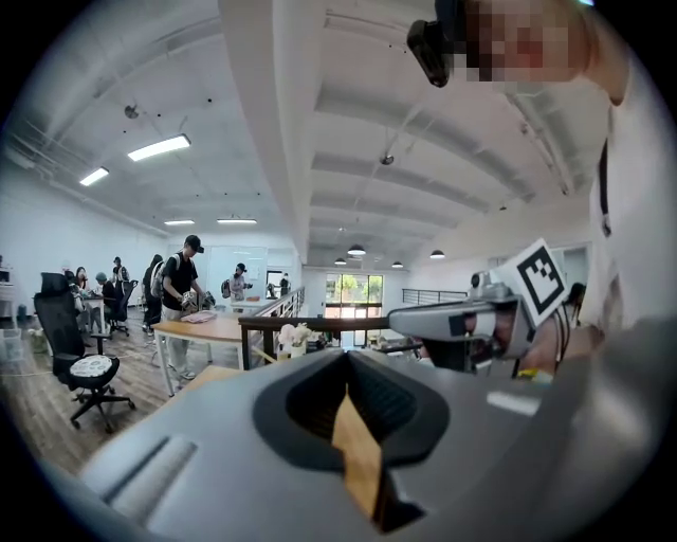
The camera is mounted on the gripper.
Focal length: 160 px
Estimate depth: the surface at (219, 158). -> Its depth is about 8.1 ft.
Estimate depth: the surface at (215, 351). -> Its depth is about 6.8 ft.
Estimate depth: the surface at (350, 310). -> Its depth is about 20.9 ft.
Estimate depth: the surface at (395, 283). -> Its depth is about 21.9 ft.
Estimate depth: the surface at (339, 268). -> Its depth is about 21.2 ft.
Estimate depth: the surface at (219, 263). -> Its depth is about 15.1 ft.
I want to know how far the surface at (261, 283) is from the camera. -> That's 16.1 ft.
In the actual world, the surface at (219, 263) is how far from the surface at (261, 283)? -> Roughly 5.4 ft in a straight line.
